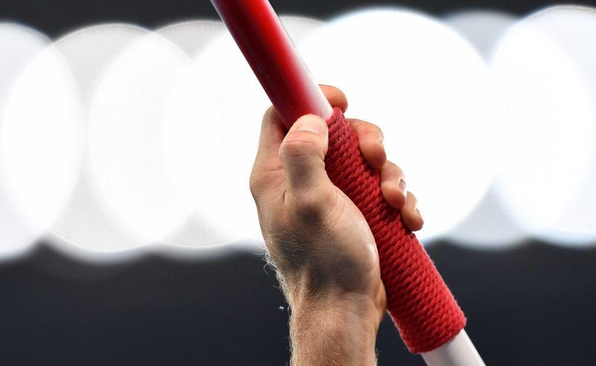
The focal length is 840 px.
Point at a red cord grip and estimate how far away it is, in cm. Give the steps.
Location: (394, 248)
Opposite edges: (330, 118), (441, 345)
Span in pixels = sqrt((441 - 330)**2 + (345 - 118)**2) = 253 px
Actual span ~ 14.8 cm
Depth = focal length * actual span / span in pixels = 840 * 14.8 / 253 = 49.1 cm
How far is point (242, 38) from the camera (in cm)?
42.4
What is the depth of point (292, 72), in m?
0.434
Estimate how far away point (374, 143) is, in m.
0.501
